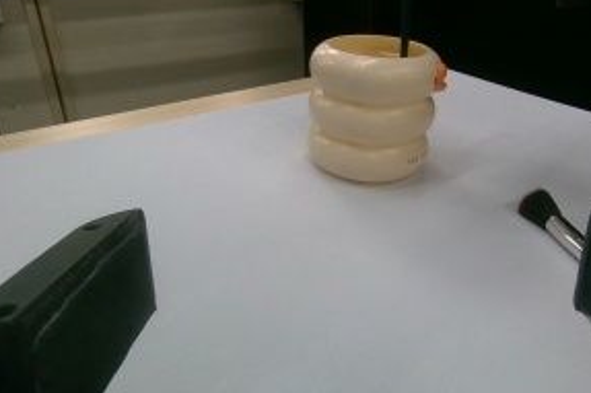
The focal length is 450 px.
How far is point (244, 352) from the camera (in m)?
0.211
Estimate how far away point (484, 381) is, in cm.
20.5
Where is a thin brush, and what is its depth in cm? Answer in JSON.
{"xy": [540, 210], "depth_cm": 31.6}
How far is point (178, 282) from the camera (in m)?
0.250
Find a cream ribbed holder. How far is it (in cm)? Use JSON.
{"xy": [369, 101], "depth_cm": 32.1}
